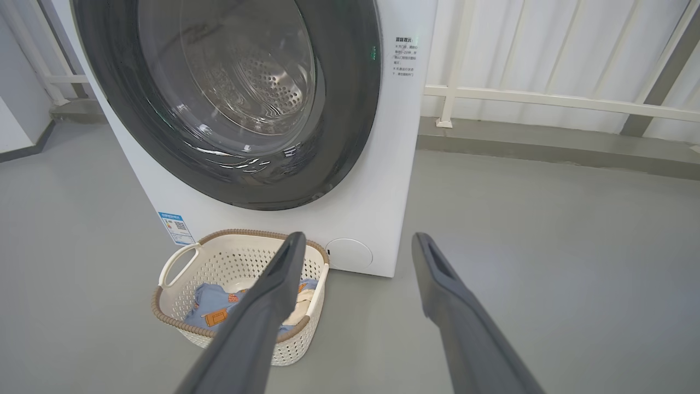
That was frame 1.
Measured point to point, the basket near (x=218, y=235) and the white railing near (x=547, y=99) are 51.0 inches apart.
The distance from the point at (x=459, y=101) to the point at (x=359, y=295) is 41.2 inches.
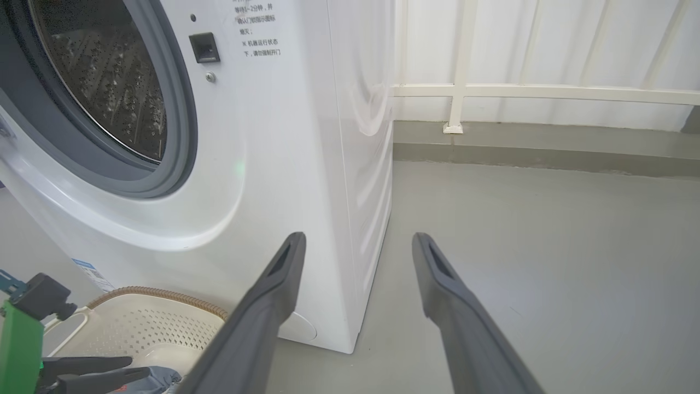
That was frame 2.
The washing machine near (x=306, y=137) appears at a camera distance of 8.4 inches.
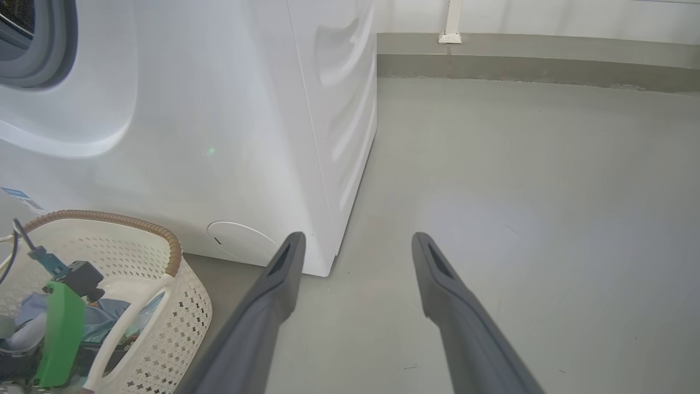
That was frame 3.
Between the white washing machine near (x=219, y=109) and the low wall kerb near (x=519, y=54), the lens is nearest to the white washing machine.
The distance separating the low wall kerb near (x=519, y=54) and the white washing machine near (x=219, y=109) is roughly 35.3 inches.
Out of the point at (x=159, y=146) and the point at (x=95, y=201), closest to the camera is the point at (x=159, y=146).
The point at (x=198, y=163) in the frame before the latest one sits 11.3 inches from the camera.
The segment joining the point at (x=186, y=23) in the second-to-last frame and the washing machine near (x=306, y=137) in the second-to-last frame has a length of 4.9 inches.
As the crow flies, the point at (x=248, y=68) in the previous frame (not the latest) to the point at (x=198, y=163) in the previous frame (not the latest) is 5.6 inches.
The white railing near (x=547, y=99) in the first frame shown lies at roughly 42.6 inches from the camera.
